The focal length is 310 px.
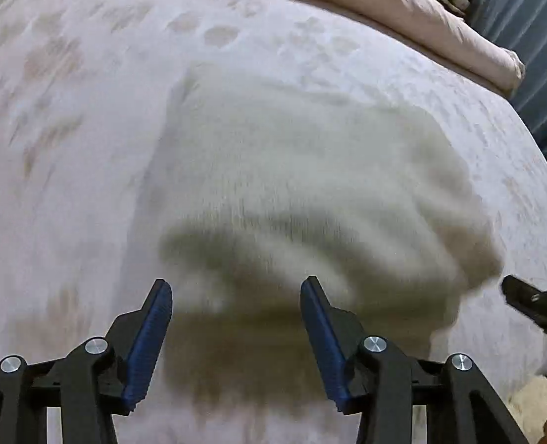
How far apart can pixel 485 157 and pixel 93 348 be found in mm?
669

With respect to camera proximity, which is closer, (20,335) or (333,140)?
(20,335)

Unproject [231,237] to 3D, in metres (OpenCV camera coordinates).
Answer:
(-0.021, 0.008, 0.153)

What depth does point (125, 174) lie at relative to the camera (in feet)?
0.740

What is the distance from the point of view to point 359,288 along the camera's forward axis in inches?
6.47

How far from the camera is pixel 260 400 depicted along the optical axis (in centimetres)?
18.0

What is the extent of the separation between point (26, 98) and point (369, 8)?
32.29 inches

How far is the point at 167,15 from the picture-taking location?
379 mm

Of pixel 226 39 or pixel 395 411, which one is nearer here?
pixel 395 411

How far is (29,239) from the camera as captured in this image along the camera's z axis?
16.9 centimetres

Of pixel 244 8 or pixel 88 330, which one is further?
pixel 244 8

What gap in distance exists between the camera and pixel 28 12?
0.939 ft

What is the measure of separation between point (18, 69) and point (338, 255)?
0.393 metres

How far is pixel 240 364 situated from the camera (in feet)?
0.615

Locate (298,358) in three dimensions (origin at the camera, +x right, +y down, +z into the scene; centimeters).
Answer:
(1.9, 9.7, 20.2)

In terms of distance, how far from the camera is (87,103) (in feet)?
0.804

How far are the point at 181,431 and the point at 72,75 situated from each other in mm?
353
